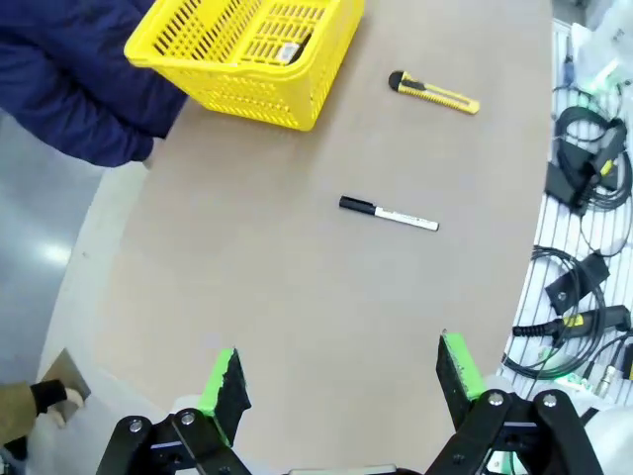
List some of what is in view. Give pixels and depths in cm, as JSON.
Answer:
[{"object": "marker", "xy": [388, 214], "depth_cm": 47.0}]

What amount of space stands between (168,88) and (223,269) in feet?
1.43

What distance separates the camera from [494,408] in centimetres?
8.6

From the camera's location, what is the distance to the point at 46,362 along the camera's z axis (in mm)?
1472

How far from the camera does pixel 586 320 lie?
0.50m

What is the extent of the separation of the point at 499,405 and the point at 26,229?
242.4 cm

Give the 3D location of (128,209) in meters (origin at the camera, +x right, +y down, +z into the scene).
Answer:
(-0.906, -0.149, 1.578)

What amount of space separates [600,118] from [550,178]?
24.6 cm

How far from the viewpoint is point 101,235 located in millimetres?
1574

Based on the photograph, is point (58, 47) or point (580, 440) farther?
point (58, 47)

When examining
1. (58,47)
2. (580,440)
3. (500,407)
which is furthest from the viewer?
(58,47)

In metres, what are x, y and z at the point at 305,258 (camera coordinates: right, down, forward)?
(-0.013, 0.025, 0.481)

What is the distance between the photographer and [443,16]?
0.53 m

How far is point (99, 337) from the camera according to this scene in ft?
1.65

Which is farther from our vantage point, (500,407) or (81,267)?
(81,267)

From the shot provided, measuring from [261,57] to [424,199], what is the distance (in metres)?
0.36

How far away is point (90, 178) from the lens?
166.8 centimetres

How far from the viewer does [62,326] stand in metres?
1.50
